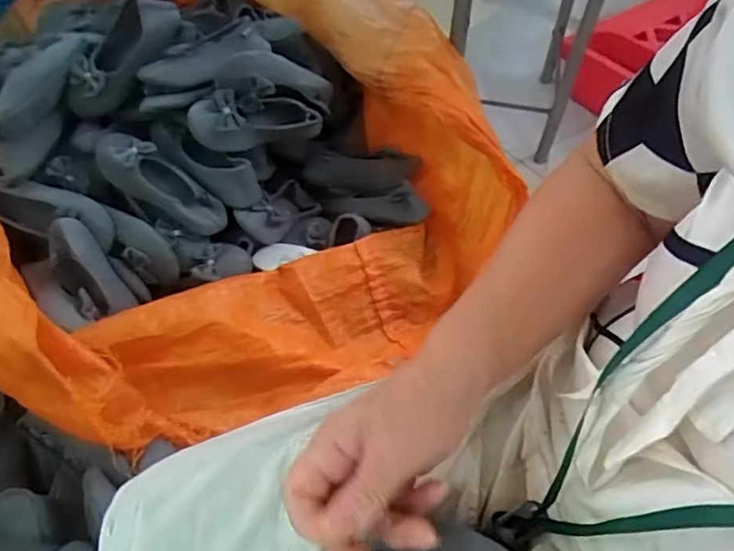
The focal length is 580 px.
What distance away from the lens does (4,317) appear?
2.130 ft

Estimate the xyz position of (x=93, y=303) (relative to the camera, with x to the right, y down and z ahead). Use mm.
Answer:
(-418, 43, 854)

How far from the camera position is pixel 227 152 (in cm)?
98.7

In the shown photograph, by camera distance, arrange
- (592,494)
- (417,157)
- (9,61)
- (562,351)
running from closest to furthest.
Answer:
(592,494) → (562,351) → (417,157) → (9,61)

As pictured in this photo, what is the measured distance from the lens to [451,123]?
982 millimetres

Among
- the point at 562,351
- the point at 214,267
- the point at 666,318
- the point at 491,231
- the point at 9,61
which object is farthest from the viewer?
the point at 9,61

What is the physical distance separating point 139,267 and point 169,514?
62.8 cm

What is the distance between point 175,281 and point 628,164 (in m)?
0.762

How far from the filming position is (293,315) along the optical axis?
0.897m

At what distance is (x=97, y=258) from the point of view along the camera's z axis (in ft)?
2.910

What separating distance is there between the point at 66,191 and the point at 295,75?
0.448 m

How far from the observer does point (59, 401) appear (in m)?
0.664

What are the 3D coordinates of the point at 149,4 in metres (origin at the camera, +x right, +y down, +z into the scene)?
(-0.394, -0.489, 1.014)

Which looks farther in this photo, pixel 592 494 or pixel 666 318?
pixel 592 494

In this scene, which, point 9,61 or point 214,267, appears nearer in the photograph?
point 214,267

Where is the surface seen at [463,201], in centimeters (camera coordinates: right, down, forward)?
(19.3, -14.9, 117.2)

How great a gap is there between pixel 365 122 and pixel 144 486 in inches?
37.06

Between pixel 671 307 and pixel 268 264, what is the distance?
0.817m

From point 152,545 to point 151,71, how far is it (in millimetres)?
862

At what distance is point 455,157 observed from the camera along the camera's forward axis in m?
1.118

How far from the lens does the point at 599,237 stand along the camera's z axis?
38.7cm

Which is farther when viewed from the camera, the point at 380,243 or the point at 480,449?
the point at 380,243

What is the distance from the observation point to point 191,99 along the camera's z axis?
1.004 metres
